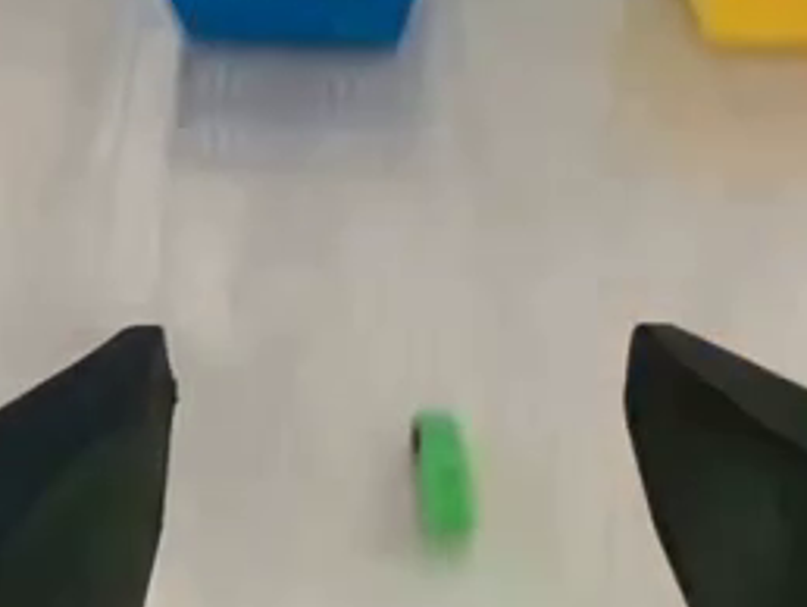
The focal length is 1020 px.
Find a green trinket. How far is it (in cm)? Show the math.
Location: (439, 474)
Edges: (439, 410), (449, 556)
Apparent size = √((449 - 439)² + (556 - 410)²) = 146 px
Physical size ≈ 3.6 cm
Depth = focal length · physical size / apparent size = 1020 · 3.6 / 146 = 25.2 cm
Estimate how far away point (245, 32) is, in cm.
40.7
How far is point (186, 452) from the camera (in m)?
0.272
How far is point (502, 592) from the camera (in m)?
0.243
